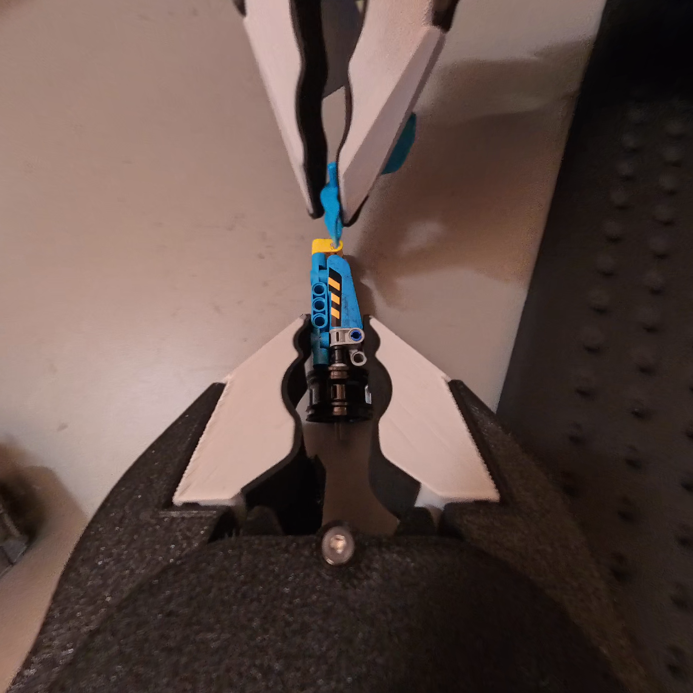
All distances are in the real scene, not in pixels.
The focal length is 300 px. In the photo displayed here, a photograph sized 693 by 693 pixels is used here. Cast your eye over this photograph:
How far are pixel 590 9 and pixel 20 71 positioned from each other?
16.66 inches

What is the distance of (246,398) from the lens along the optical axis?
3.40 inches

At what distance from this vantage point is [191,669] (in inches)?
1.52

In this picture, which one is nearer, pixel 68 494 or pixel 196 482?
pixel 196 482

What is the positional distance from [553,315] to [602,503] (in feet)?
0.274

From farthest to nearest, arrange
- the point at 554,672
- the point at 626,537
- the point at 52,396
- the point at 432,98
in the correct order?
the point at 432,98
the point at 52,396
the point at 626,537
the point at 554,672

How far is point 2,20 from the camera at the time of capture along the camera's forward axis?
219 millimetres

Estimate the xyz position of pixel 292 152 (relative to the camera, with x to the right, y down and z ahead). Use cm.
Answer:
(-2.1, -7.5, 11.8)

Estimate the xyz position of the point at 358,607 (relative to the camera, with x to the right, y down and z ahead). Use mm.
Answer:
(2, 38, 44)

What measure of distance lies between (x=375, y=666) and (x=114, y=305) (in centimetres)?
18.7

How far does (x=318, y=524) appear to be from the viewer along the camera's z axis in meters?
0.135

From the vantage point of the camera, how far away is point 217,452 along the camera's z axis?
0.071 m

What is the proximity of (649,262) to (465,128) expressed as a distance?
0.136m

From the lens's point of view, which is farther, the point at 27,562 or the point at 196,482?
the point at 27,562

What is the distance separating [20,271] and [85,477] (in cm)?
12.0

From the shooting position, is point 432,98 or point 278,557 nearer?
point 278,557

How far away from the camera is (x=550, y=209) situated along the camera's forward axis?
184 millimetres

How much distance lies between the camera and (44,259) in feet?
0.547

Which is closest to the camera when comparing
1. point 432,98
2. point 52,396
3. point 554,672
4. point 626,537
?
point 554,672

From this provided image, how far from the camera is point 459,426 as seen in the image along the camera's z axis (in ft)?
0.260

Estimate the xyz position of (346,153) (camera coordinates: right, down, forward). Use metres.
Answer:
(0.000, -0.069, 0.108)

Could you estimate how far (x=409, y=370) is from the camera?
0.325ft

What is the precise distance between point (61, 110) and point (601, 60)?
0.360 m
